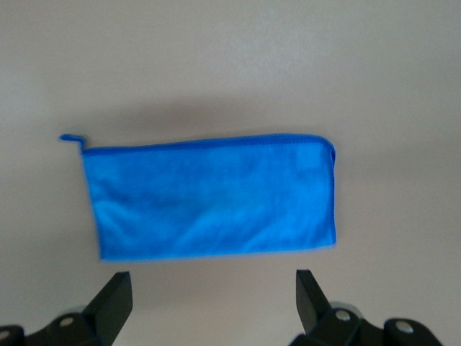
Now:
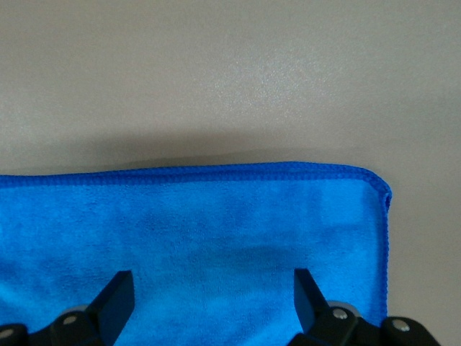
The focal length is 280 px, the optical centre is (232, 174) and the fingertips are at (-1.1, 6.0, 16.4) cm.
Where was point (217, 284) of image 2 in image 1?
[239, 203]
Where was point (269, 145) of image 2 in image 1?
[268, 115]
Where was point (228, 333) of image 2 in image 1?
[246, 231]
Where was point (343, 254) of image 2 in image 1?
[309, 185]
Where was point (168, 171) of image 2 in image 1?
[211, 141]
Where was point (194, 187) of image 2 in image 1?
[226, 149]
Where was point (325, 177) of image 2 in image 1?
[299, 141]
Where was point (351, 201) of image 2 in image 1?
[314, 155]
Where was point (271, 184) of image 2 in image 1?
[268, 146]
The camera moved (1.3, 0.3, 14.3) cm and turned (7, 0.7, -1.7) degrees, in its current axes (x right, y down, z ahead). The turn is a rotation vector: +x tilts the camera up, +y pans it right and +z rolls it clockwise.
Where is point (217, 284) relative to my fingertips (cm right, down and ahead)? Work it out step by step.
In image 1: (239, 203)
Lens distortion: small
Without the rotation = (239, 203) rotated by (-7, -0.7, 1.7) degrees = (234, 238)
Disparity in y = 238 − 284 = -46 px
Pixels from centre = 238 − 174 = 64 px
Depth = (focal length × move down − pixels from centre × move ahead) / disparity = (280 × 0.3 − 64 × 14.3) / (-46) = (84 − 915.2) / (-46) = -831.2 / (-46) = 18.1 cm
Right of the camera = (x − centre x) × depth / focal length = (217 − 232) × 18.1 / 280 = -1.0 cm
Down from the camera = (y − centre y) × depth / focal length = (284 − 174) × 18.1 / 280 = 7.1 cm
From the fingertips = (right, down, depth) − fingertips = (-1.0, 7.1, 18.1) − (-1.1, 6.0, 16.4) = (0.1, 1.1, 1.7) cm
Between the fingers? no
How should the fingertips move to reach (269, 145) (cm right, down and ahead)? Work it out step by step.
In image 1: (268, 115)
Lens distortion: small
Without the rotation = (268, 115) rotated by (-7, -0.7, 1.7) degrees = (265, 151)
Disparity in y = 151 − 145 = 6 px, too small to triangulate
Depth ≈ 18.0 cm
Right of the camera = (x − centre x) × depth / focal length = (269 − 232) × 18.0 / 280 = 2.4 cm
Down from the camera = (y − centre y) × depth / focal length = (145 − 174) × 18.0 / 280 = -1.9 cm
From the fingertips = (right, down, depth) − fingertips = (2.4, -1.9, 18.0) − (-1.1, 6.0, 16.4) = (3.5, -7.9, 1.6) cm
Between the fingers? no
